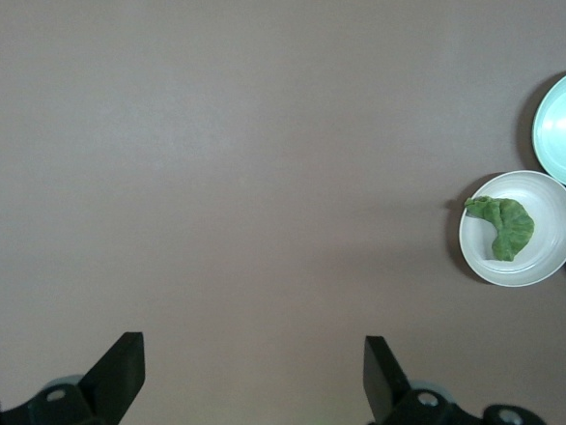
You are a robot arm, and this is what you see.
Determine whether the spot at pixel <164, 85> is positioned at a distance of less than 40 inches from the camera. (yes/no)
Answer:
yes
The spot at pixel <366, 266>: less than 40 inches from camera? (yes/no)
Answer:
yes
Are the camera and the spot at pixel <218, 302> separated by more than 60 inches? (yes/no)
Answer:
no
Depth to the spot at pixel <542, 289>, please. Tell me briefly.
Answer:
Close to 26.1 inches.
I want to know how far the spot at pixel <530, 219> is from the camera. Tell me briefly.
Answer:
Around 24.9 inches.
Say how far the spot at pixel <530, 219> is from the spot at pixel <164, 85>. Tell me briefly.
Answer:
About 25.7 inches.
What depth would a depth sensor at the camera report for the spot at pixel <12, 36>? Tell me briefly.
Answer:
23.8 inches from the camera.
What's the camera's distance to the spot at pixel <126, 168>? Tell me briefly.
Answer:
25.0 inches, roughly.
